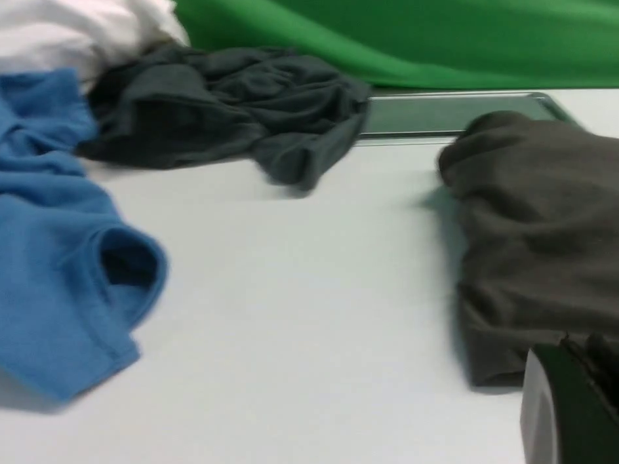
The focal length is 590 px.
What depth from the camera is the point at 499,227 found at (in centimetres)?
34.4

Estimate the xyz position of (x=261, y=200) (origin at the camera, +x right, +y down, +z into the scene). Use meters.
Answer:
(-0.037, -0.024, 0.458)

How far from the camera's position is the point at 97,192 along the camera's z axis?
1.328 feet

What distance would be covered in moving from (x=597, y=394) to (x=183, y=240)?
0.351m

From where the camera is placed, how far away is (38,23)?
46.7 centimetres

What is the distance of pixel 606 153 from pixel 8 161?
0.397 m

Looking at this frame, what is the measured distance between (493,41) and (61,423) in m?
0.544

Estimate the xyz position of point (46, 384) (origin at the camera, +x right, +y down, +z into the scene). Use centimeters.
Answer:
(-12.7, 7.4, 29.7)

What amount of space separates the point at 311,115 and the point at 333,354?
10.10 inches

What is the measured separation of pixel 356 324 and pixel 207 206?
16.6 centimetres

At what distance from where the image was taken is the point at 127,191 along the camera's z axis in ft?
1.545

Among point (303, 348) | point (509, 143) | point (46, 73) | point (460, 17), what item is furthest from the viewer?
point (460, 17)

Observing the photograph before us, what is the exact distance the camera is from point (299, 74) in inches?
21.21

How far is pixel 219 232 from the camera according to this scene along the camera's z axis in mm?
423

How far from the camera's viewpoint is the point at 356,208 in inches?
17.67

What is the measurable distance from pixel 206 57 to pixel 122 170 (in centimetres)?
14.5

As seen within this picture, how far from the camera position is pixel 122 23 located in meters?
0.498

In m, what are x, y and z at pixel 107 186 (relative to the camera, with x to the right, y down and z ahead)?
(-0.157, -0.036, 0.478)

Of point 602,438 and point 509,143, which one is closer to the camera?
point 602,438

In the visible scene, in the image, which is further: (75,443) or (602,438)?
(75,443)

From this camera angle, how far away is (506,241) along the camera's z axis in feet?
1.106

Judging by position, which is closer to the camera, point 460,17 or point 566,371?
point 566,371

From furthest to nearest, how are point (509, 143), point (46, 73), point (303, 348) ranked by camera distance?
point (46, 73)
point (509, 143)
point (303, 348)
